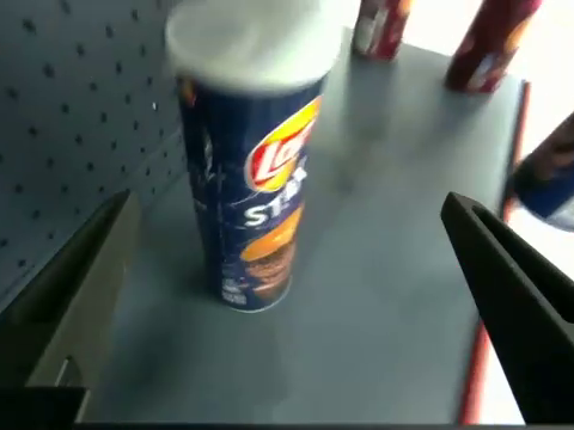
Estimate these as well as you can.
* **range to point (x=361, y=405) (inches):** 10
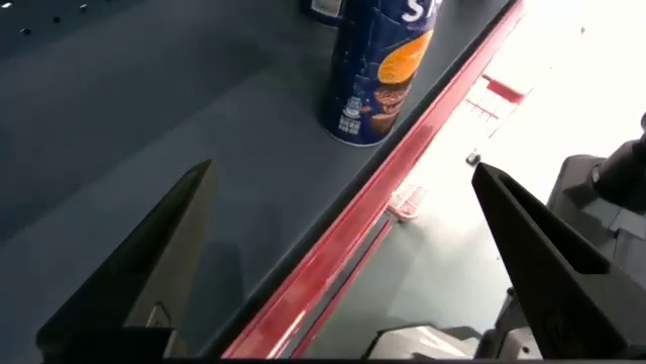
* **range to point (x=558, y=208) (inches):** 19
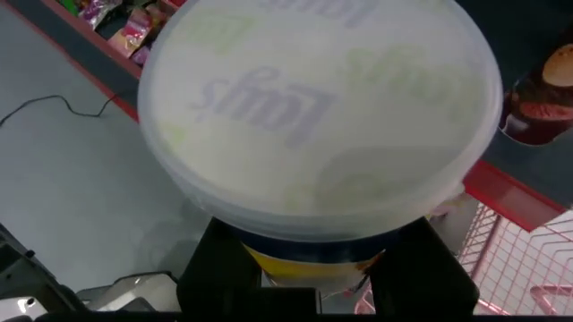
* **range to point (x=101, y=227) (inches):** 47
